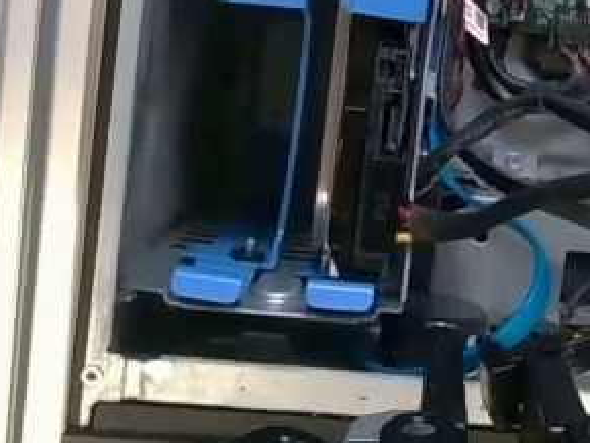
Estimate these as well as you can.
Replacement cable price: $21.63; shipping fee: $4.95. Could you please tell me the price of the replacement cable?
$21.63
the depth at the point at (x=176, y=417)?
19.6 cm
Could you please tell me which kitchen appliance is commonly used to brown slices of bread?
A toaster
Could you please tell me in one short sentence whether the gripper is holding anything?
The gripper does not appear to be holding anything.
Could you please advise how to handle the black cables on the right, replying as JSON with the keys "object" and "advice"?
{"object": "black cables", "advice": "Move them gently, avoid sharp bends, and do not pull on them by the wire."}
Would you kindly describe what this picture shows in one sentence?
It shows the inside of an opened computer-like case, with a grey metal bay containing blue plastic parts on the left and black and blue cables on the right.
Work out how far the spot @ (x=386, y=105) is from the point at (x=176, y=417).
8.8 cm
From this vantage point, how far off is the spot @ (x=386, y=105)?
20.1 cm
